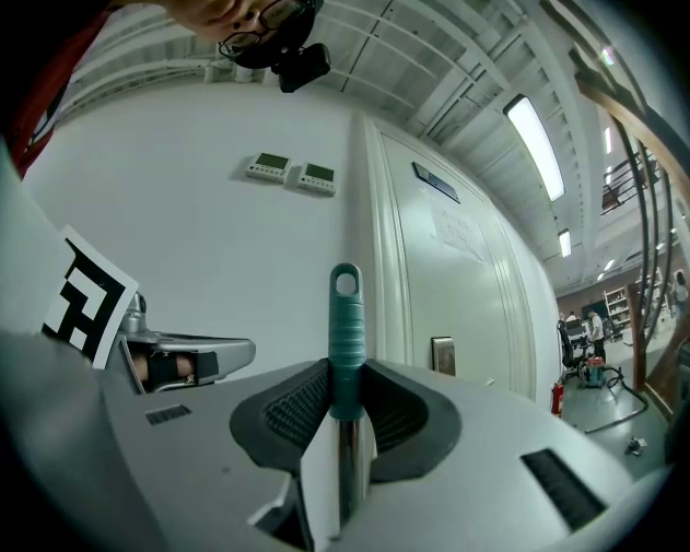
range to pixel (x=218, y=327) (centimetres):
19.2
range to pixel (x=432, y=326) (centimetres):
34.0
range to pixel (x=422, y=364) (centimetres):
29.5
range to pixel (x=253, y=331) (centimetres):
21.0
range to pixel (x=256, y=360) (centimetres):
19.8
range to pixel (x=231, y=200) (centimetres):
26.0
